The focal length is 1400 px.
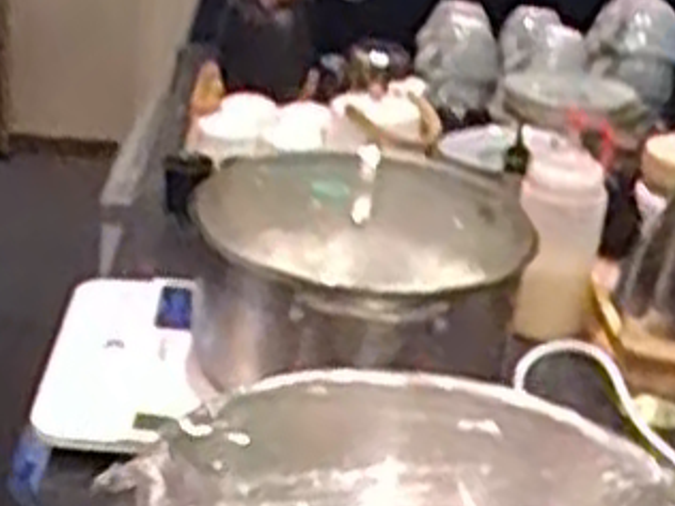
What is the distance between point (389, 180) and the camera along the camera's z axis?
1.116 m

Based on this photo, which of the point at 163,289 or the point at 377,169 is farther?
the point at 163,289

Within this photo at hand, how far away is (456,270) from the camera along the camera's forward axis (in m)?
1.224

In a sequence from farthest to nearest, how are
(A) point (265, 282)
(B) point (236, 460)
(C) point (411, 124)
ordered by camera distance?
(C) point (411, 124) → (A) point (265, 282) → (B) point (236, 460)

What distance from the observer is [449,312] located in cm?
100.3

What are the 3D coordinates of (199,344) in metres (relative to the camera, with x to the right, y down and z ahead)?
(-0.114, 0.076, 1.155)

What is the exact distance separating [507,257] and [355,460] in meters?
0.255

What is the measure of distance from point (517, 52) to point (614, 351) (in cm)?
61.9

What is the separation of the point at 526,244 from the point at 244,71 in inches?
30.96

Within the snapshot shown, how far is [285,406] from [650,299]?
0.341 metres

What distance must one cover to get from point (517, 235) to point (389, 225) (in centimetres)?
11.4

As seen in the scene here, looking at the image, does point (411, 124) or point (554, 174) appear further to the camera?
point (411, 124)

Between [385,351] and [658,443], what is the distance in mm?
292

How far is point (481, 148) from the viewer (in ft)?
5.055

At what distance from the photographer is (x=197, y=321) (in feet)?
3.777

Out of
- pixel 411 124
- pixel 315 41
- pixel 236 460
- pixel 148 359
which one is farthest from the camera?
pixel 315 41

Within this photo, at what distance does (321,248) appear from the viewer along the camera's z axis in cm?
113.1

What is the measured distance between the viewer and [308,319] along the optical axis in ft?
3.377

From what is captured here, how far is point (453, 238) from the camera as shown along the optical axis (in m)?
1.200

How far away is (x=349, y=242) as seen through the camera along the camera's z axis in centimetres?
113.3

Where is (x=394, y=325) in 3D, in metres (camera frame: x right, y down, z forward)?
(0.039, 0.051, 0.992)

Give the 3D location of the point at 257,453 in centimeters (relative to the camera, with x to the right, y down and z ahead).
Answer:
(-5.0, 12.6, 87.6)

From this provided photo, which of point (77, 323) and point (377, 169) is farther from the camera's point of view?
point (77, 323)
